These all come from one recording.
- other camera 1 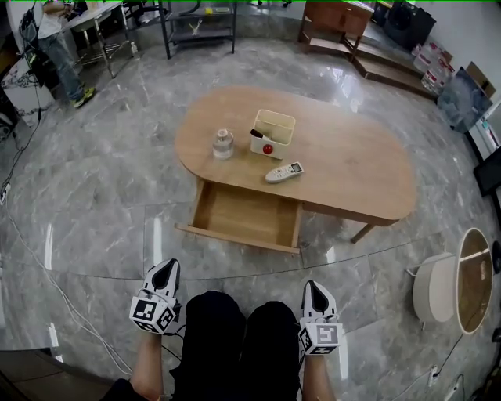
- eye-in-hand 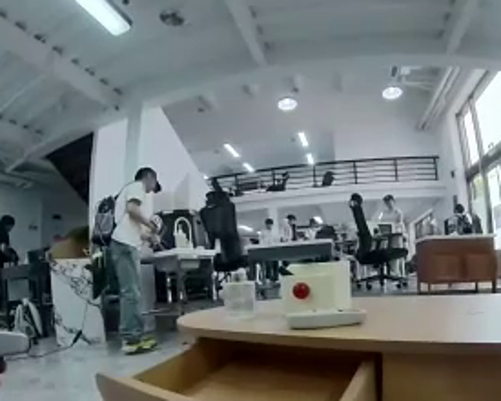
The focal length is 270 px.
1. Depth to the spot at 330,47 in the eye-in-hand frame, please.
It's 2.78 m away.
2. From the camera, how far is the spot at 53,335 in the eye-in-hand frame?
Somewhere near 2.69 m.
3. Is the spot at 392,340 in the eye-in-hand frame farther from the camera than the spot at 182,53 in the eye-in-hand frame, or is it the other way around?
The spot at 182,53 in the eye-in-hand frame is the farther one.
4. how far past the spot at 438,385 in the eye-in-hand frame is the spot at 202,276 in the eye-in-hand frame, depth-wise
The spot at 202,276 in the eye-in-hand frame is farther by 2.59 m.
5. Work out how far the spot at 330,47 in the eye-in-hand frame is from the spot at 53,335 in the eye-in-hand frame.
They're about 4.34 m apart.
